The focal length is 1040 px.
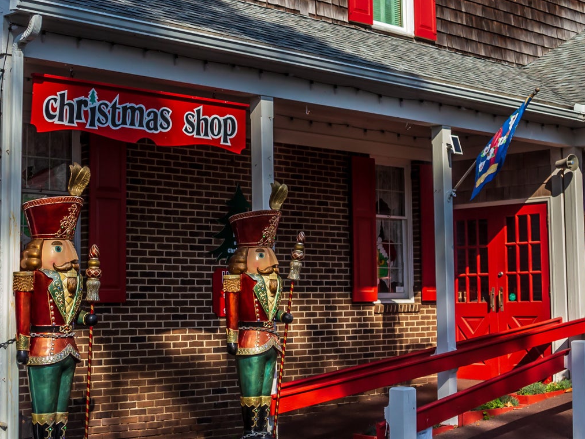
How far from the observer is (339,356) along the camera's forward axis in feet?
41.3

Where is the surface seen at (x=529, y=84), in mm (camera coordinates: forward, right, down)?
(12790, 2893, -1652)

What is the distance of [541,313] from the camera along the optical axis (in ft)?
42.0

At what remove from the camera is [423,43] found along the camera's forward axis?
1352 cm

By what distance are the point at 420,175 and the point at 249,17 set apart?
4.04 m

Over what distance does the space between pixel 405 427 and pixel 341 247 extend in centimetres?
521

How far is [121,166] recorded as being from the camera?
10.1 metres

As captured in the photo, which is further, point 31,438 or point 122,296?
point 122,296

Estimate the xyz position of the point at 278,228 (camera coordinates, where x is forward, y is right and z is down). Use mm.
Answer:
(12024, -162, 101)

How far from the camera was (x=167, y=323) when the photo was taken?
10.6 m

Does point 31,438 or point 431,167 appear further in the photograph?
point 431,167

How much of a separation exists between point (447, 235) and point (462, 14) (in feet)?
15.2

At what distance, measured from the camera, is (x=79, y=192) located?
7473mm

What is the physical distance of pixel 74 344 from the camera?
300 inches

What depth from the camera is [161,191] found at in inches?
419

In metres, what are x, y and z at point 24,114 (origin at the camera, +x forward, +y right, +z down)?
(9.01, -2.34, -0.92)

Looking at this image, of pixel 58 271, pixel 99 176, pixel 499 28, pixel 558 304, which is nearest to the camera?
pixel 58 271

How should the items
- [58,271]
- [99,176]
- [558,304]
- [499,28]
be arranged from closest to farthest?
[58,271] < [99,176] < [558,304] < [499,28]

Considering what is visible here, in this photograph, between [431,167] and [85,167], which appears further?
[431,167]

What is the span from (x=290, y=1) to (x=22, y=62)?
5286 mm

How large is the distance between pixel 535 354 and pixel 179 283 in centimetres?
369

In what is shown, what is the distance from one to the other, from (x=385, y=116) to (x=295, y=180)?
217cm

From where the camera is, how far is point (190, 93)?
30.9 ft
